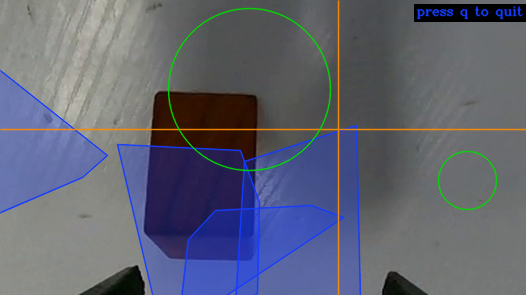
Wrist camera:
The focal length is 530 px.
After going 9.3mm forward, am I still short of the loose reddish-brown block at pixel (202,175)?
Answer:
yes
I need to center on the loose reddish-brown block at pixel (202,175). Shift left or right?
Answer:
Horizontally, the loose reddish-brown block at pixel (202,175) is offset from the gripper to the left.
